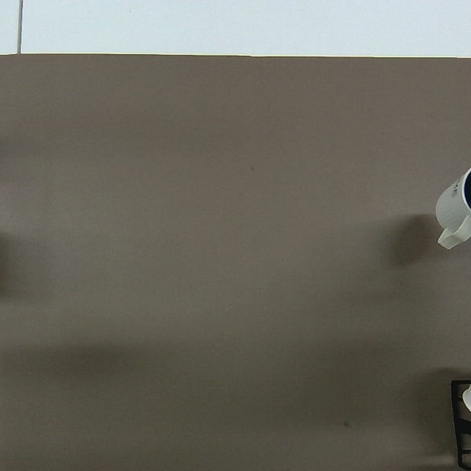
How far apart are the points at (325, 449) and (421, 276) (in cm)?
30.8
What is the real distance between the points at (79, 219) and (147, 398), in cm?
30.3
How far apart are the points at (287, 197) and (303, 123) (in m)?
0.124
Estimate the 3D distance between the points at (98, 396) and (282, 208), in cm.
41.4
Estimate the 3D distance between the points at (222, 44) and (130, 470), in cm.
70.2
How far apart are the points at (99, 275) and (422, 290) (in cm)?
50.7
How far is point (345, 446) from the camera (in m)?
0.833
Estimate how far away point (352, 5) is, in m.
0.915
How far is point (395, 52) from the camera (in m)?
0.906
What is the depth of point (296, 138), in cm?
88.4
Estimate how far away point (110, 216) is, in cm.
87.4
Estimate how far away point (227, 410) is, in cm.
83.6
